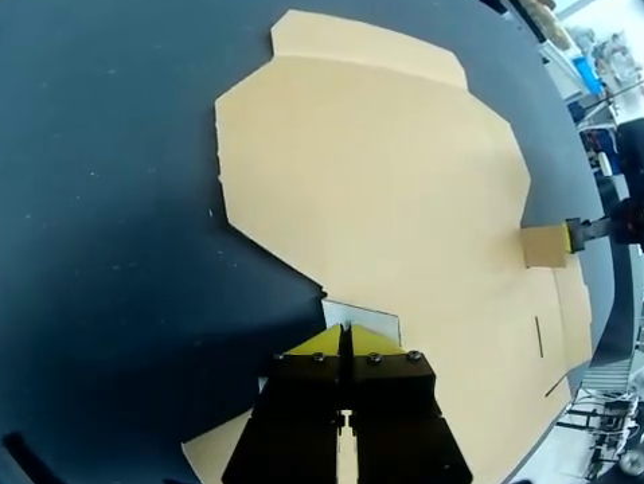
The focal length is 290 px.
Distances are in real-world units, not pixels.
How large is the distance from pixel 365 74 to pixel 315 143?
0.075 meters

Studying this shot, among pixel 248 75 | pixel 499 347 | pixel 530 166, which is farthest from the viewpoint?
pixel 530 166

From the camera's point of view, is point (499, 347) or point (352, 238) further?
point (499, 347)

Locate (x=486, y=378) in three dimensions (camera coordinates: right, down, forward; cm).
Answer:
(11.8, 10.3, 16.6)

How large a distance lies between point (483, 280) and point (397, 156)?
0.107 meters

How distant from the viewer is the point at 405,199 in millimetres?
162

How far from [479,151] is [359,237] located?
144mm

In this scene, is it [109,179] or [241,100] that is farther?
[241,100]

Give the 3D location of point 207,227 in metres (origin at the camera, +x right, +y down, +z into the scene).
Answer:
(-0.051, -0.006, 0.120)

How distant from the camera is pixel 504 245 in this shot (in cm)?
19.3

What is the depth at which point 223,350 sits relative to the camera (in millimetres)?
113

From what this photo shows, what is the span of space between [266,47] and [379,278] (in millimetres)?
157

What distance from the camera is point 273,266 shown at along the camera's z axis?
0.420 feet

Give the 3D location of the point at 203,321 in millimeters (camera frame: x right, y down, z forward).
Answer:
(-52, 35, 112)

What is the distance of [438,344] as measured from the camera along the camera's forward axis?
154 mm

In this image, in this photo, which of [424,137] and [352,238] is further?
[424,137]

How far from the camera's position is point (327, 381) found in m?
0.070

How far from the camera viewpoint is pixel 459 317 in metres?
0.163

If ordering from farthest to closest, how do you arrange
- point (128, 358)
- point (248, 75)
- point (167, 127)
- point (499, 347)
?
point (499, 347) → point (248, 75) → point (167, 127) → point (128, 358)

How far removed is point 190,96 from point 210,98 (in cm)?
1.2

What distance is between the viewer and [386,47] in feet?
0.601

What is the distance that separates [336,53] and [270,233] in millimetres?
135

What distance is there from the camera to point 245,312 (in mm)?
120
